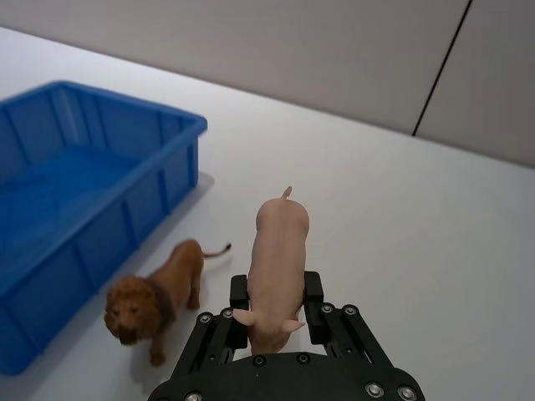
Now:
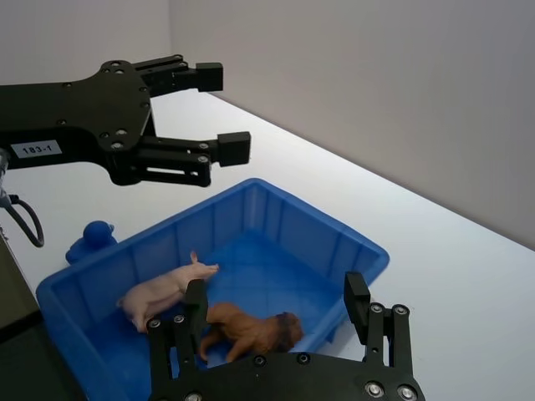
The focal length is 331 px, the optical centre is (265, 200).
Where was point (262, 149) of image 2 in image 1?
[86, 76]
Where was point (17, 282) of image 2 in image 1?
out of view
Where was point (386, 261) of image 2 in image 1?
[204, 124]
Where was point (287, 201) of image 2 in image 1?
[98, 96]
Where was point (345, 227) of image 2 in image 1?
[162, 106]
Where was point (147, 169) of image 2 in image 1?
out of view
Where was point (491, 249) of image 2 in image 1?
[316, 121]
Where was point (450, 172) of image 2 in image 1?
[272, 63]
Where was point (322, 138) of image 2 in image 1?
[152, 58]
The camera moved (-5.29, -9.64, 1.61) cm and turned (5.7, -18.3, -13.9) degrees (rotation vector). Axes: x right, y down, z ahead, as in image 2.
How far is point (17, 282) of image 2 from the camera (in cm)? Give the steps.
Match in image 1: out of view, so can't triangulate
Depth: about 91.3 cm
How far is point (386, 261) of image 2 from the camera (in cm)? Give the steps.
Match in image 1: (204, 124)
Lens distortion: small
Without the rotation = (204, 124) rotated by (-5.7, 18.3, 13.9) degrees = (326, 159)
Disparity in y = 159 - 261 = -102 px
Pixels from centre = 159 - 200 = -41 px
Depth = (focal length * move down - pixels from centre * move ahead) / disparity = (331 * (-9.64) - (-41) * 1.61) / (-102) = (-3190.84 - (-66.01)) / (-102) = -3124.83 / (-102) = 30.6 cm
